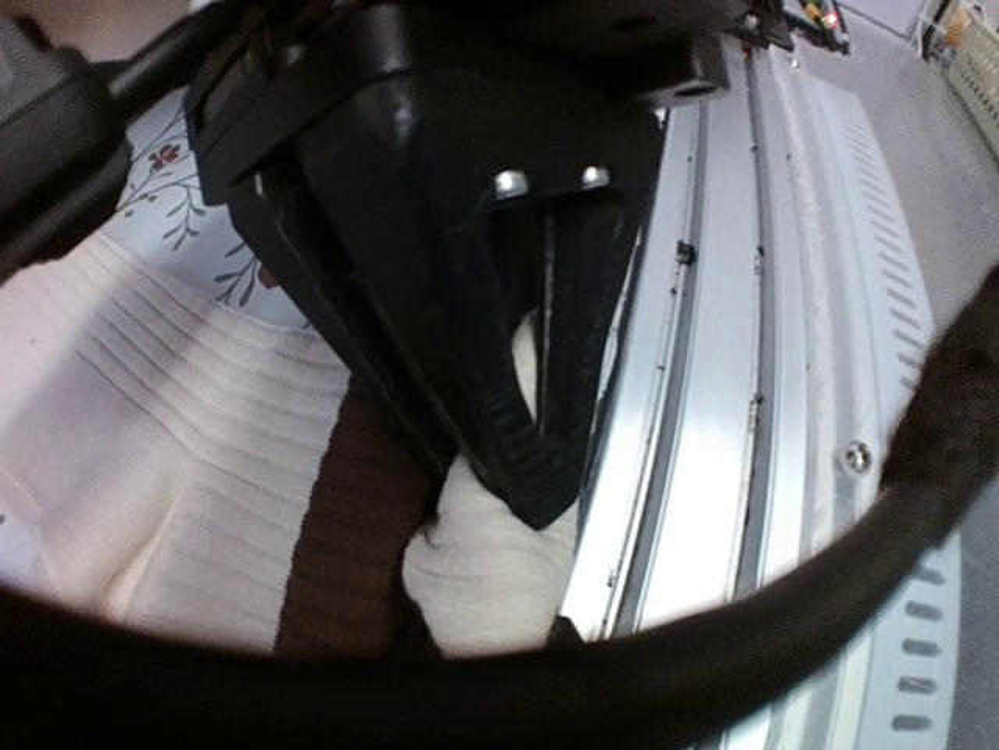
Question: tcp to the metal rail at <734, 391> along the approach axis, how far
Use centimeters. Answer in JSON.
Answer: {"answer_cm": 6.3}

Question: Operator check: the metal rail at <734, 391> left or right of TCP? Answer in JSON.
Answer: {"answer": "right"}

